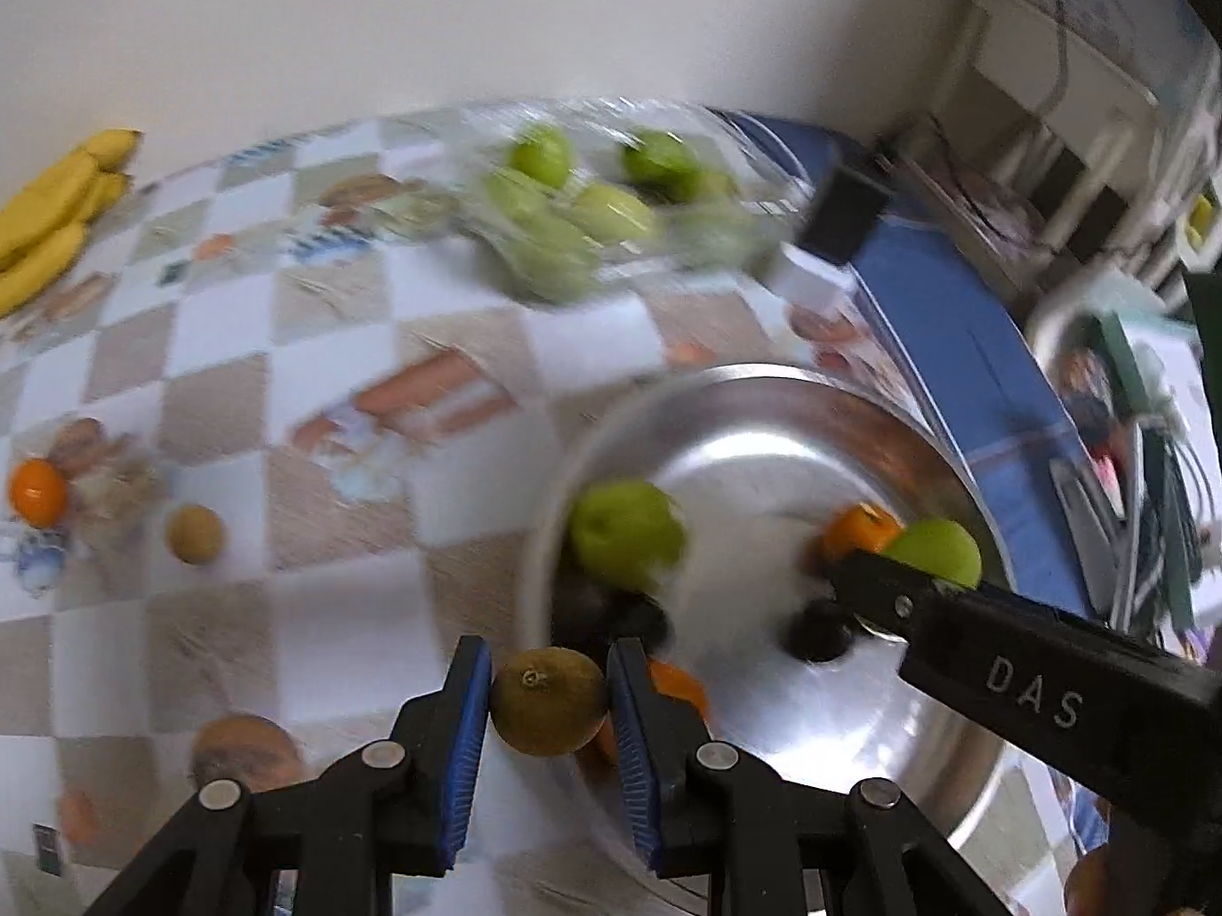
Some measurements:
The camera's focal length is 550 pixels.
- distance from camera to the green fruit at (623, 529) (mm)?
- 175mm
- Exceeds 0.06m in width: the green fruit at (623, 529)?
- no
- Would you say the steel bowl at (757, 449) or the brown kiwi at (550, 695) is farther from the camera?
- the steel bowl
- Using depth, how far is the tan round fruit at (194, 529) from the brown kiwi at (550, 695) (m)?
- 0.17m
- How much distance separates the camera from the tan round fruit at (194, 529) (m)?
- 0.19m
